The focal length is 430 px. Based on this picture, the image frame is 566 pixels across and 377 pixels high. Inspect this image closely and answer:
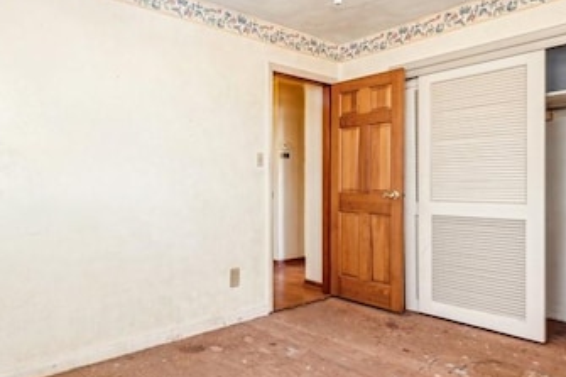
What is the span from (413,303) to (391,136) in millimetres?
1414

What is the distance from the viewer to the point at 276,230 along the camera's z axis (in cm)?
595

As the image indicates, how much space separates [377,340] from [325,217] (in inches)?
56.4

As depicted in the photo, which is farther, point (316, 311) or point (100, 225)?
point (316, 311)

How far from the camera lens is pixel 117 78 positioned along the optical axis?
8.91 feet

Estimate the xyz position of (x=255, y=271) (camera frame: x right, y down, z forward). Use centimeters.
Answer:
(-23, 67, 352)

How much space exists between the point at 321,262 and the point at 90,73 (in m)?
2.75

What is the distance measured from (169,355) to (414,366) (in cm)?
151

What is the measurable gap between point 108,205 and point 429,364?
219cm

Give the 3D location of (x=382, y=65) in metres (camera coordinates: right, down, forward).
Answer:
(0.87, -1.09, 3.85)

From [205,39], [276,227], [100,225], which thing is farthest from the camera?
[276,227]

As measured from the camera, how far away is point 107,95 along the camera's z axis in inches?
105

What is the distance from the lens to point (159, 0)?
2901 millimetres

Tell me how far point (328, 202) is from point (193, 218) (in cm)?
149

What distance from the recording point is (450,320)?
346 cm

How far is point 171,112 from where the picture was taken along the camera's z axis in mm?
2985

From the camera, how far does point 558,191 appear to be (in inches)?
137

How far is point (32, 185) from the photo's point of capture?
2397mm

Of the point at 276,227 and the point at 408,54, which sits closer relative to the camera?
the point at 408,54

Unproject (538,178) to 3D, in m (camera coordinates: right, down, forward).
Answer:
(1.71, -0.07, 2.98)

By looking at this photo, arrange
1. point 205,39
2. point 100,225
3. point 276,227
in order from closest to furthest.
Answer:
1. point 100,225
2. point 205,39
3. point 276,227

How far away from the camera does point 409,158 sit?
12.1ft
